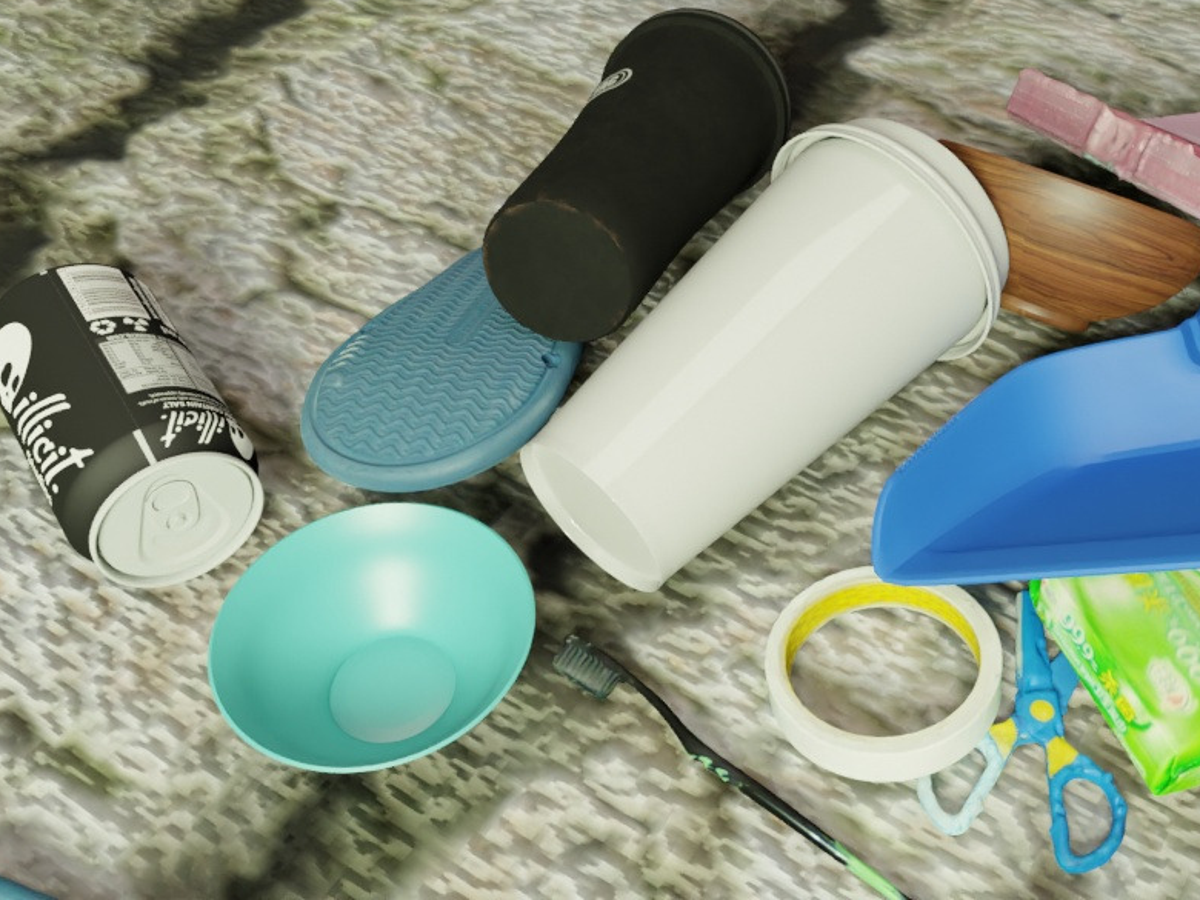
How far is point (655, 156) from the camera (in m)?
0.64
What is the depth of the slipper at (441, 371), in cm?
66.0
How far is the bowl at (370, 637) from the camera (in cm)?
55.4
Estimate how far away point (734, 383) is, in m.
0.57
